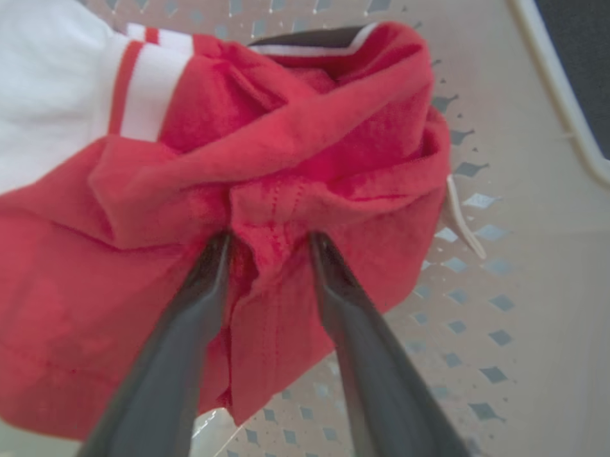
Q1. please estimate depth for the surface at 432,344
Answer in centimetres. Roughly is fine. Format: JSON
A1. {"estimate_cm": 13}

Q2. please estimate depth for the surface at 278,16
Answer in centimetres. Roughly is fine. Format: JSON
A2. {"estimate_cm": 11}

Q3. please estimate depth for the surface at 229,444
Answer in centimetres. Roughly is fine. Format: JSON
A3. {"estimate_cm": 16}

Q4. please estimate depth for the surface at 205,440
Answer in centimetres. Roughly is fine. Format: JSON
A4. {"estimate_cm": 16}

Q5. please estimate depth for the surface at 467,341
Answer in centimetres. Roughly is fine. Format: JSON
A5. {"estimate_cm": 12}

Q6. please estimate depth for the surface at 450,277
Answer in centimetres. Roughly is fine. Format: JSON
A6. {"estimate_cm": 13}

